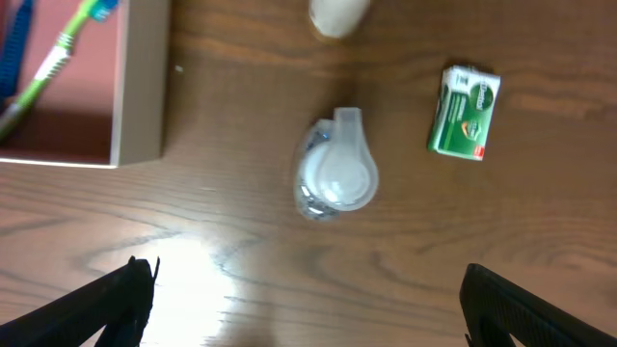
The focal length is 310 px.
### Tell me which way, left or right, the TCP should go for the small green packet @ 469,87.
Right

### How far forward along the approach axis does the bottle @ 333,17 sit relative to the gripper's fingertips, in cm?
21.7 cm

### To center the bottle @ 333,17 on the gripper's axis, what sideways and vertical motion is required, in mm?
Right: 21 mm, up: 80 mm

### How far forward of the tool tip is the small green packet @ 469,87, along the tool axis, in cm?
24.9 cm

